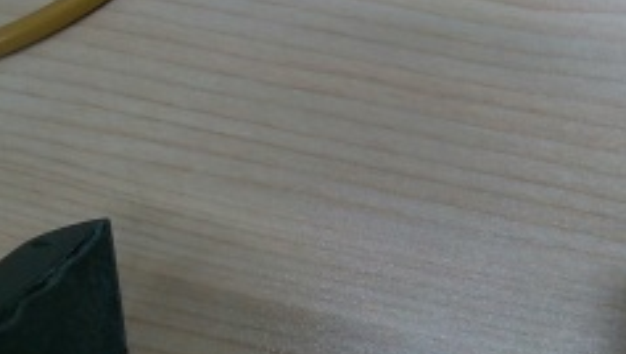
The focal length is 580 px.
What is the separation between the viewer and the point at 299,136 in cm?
13.8

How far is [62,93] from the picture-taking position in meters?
0.149

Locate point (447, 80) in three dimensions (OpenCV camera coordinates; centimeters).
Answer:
(3.3, -2.4, 14.1)

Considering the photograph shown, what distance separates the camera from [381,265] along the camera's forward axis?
0.123 metres

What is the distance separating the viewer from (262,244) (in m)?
0.128

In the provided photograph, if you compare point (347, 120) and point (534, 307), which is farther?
point (347, 120)

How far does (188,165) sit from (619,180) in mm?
100

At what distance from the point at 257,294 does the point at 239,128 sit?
0.135 feet

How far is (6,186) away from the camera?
139mm

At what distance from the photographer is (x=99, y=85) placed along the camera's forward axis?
0.149 m

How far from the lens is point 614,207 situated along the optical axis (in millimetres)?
125

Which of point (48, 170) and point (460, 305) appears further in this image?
point (48, 170)

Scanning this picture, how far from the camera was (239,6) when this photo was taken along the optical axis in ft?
0.513

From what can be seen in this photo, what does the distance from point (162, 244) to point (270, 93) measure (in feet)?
0.147

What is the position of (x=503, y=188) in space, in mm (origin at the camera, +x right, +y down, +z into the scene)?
(43, 3, 128)

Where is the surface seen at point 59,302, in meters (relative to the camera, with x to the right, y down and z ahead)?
(-0.033, 0.017, 0.077)

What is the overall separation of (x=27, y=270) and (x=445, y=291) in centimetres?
7.9

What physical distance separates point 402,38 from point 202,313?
0.083 metres

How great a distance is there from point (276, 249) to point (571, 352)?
0.065 metres

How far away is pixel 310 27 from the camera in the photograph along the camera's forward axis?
0.498 feet

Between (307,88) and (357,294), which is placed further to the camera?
(307,88)
